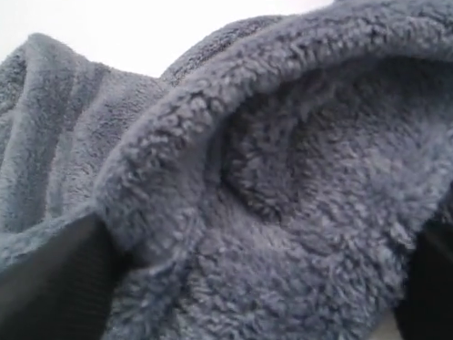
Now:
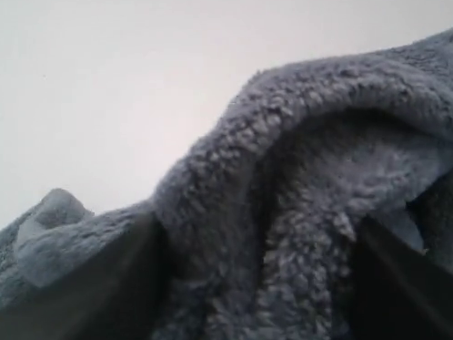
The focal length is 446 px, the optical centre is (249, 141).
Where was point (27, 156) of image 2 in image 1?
out of view
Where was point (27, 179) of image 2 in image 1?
[32, 5]
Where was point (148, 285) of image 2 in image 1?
on the gripper
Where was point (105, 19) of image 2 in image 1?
out of view
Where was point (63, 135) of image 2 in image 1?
out of view
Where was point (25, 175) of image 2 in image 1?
[30, 0]
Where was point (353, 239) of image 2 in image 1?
on the gripper
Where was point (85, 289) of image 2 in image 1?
on the gripper
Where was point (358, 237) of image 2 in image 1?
on the gripper
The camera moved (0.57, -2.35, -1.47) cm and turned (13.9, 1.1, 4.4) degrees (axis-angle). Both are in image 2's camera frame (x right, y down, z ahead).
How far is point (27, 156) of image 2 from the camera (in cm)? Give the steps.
Same point in image 1: out of view, so can't triangulate
Estimated depth ≈ 24.9 cm
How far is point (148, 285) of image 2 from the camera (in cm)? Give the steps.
Same point in image 1: it moves with the camera, so can't triangulate
Estimated depth ≈ 9.8 cm
